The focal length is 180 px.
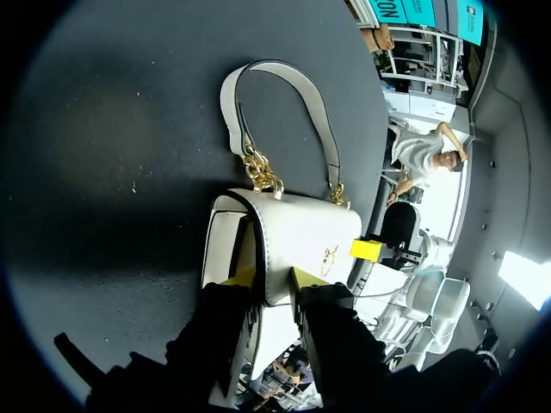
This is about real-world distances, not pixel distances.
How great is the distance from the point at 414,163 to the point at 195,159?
65.52 inches

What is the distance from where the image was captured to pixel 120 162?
63mm

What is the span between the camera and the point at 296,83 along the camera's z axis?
5.22 inches

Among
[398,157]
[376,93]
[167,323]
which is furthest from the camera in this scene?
[398,157]

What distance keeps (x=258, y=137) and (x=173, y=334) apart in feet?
0.575

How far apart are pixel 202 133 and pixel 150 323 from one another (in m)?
0.137

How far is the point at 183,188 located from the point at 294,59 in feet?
0.474

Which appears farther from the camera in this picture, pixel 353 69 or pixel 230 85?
pixel 353 69

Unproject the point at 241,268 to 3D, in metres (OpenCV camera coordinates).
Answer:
(-0.022, 0.043, 0.114)

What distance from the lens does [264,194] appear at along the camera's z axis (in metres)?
0.122

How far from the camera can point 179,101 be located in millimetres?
77

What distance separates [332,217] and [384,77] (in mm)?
4012

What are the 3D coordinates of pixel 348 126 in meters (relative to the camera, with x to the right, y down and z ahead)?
(0.114, -0.123, 0.250)

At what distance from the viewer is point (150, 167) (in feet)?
0.251

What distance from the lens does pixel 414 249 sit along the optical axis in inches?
9.40

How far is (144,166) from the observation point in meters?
0.074

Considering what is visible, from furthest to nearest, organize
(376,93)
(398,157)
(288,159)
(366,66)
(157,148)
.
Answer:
(398,157) > (376,93) > (366,66) > (288,159) > (157,148)

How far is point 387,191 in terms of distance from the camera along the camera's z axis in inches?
40.56

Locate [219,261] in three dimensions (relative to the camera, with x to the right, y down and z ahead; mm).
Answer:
(-38, 38, 116)

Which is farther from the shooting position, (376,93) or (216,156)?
(376,93)

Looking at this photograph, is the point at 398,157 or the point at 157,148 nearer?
the point at 157,148

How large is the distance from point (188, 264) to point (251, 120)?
0.109 meters

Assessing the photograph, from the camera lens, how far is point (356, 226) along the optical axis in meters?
0.225
